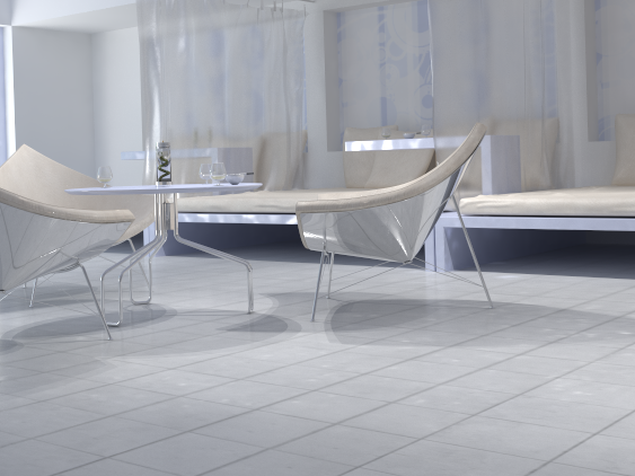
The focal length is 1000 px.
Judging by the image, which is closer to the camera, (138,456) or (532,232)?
(138,456)

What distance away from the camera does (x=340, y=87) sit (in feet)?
27.8

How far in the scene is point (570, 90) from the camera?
7.03m

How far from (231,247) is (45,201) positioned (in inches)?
100

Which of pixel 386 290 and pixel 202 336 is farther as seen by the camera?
pixel 386 290

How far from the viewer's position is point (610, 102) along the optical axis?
7175 mm

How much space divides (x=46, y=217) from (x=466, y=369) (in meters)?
1.39

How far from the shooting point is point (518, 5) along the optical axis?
20.9 ft

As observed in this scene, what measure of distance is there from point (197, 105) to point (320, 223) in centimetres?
359

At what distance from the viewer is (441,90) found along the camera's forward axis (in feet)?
18.4

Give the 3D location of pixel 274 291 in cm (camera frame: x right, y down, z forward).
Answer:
(-21, 26, 485)

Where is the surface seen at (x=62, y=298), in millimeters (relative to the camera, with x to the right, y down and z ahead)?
(-1224, 292, 4750)

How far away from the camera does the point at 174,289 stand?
5.01 meters

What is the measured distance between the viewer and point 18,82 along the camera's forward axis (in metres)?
9.25

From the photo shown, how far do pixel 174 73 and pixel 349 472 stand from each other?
534 cm

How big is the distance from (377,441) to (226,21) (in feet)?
18.5

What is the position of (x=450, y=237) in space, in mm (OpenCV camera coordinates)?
(723, -7, 5574)

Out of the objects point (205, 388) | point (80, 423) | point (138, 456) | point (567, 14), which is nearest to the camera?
point (138, 456)

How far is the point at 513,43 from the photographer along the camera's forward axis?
20.7 ft

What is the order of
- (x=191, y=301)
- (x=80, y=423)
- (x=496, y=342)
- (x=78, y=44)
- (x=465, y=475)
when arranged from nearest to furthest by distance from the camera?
(x=465, y=475) < (x=80, y=423) < (x=496, y=342) < (x=191, y=301) < (x=78, y=44)

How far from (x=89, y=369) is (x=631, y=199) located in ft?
9.68

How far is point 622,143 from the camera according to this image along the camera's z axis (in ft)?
22.4

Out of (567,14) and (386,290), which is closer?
(386,290)
